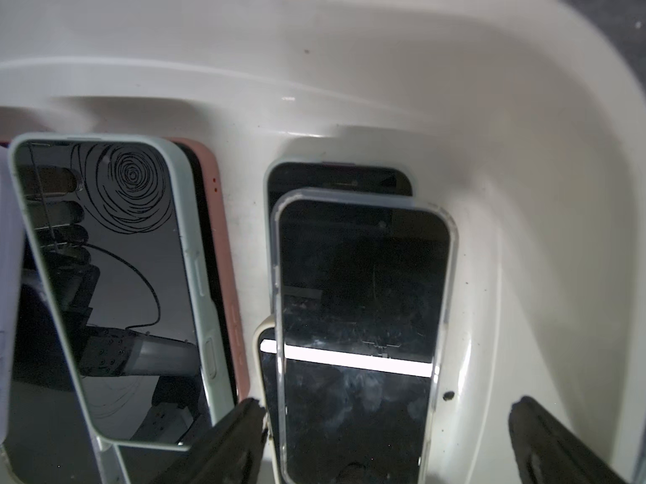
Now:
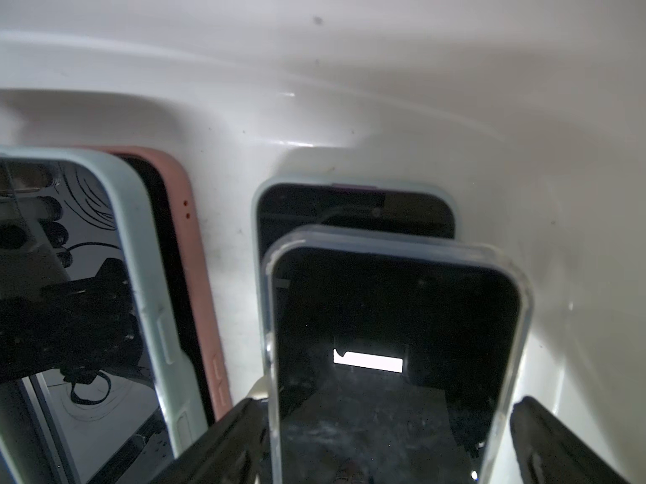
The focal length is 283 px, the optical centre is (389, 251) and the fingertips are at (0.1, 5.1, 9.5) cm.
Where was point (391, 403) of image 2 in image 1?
[364, 318]
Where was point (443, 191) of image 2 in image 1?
[403, 167]
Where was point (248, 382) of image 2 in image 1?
[257, 323]
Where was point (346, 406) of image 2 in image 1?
[331, 323]
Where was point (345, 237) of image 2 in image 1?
[330, 192]
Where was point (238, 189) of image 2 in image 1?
[253, 170]
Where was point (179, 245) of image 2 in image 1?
[209, 211]
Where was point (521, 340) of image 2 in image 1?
[452, 262]
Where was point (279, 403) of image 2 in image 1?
[282, 322]
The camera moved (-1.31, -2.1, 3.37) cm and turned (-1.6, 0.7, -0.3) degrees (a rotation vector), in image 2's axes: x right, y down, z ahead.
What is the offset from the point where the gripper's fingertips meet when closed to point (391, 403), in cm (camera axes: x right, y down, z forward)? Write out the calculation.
Same point in image 1: (364, 318)
Lens distortion: small
Without the rotation = (364, 318) rotated by (1.6, -0.7, 0.3) degrees = (360, 310)
Parallax in y = 310 - 403 = -93 px
Pixels from centre = 310 - 251 = 59 px
Depth = (focal length * move down - pixels from centre * move ahead) / parallax = (283 * (-2.1) - 59 * 3.37) / (-93) = (-594.3 - 198.83) / (-93) = -793.13 / (-93) = 8.5 cm
Right of the camera ~ 0.1 cm
Down from the camera ~ 4.3 cm
Offset = (right, down, depth) - fingertips = (0.1, 4.3, 8.5) - (0.1, 5.1, 9.5) = (0.0, -0.8, -1.0) cm
Between the fingers? maybe
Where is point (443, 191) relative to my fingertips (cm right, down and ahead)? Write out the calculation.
Same point in image 1: (403, 167)
Lens distortion: small
Without the rotation = (403, 167) rotated by (1.6, -0.7, 0.3) degrees = (400, 158)
Parallax in x = 400 - 443 = -43 px
Pixels from centre = 400 - 389 = 11 px
Depth = (focal length * move right - pixels from centre * move ahead) / parallax = (283 * (-1.31) - 11 * 3.37) / (-43) = (-370.73 - 37.07) / (-43) = -407.8 / (-43) = 9.5 cm
Right of the camera = (x - centre x) * depth / focal length = (443 - 389) * 9.5 / 283 = 1.8 cm
Down from the camera = (y - centre y) * depth / focal length = (191 - 251) * 9.5 / 283 = -2.0 cm
Offset = (right, down, depth) - fingertips = (1.8, -2.0, 9.5) - (0.1, 5.1, 9.5) = (1.7, -7.1, 0.0) cm
Between the fingers? no
